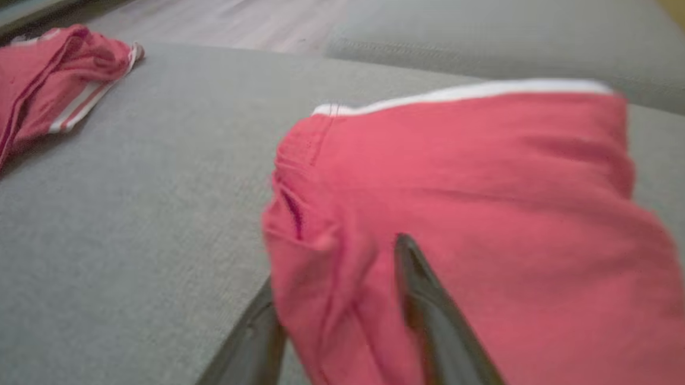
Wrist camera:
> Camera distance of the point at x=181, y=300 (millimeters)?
~137 millimeters
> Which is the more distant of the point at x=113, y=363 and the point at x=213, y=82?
the point at x=213, y=82
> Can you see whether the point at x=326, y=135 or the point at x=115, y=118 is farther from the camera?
the point at x=115, y=118
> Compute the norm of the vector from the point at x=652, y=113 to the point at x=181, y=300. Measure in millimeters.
~379 millimeters
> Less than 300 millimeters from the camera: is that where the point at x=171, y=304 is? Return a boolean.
true
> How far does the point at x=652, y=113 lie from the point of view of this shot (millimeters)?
~243 millimeters
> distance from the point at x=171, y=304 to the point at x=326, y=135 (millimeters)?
~128 millimeters
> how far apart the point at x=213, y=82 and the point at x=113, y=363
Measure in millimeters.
~240 millimeters
